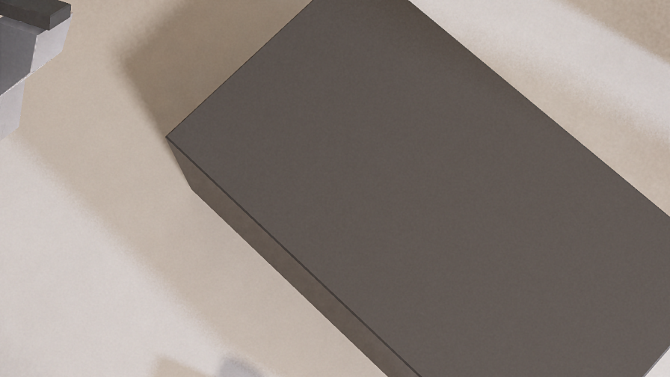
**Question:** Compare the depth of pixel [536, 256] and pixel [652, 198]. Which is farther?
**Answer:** Pixel [652, 198] is farther.

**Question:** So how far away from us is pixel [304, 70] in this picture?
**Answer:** It's 18.0 inches away.

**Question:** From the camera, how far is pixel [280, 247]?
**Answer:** It's roughly 17.2 inches from the lens.

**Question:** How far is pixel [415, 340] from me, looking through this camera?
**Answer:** Depth: 16.5 inches.

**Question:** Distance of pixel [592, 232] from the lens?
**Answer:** 17.0 inches, roughly.

